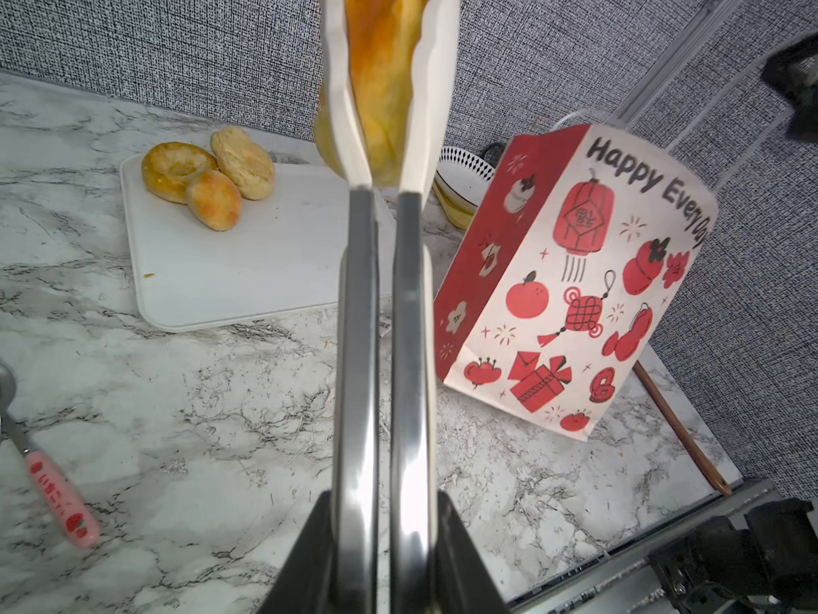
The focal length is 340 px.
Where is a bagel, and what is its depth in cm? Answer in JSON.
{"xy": [174, 162], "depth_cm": 43.2}
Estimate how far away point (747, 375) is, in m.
0.644
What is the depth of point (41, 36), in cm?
46.3
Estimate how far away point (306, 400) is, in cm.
37.1
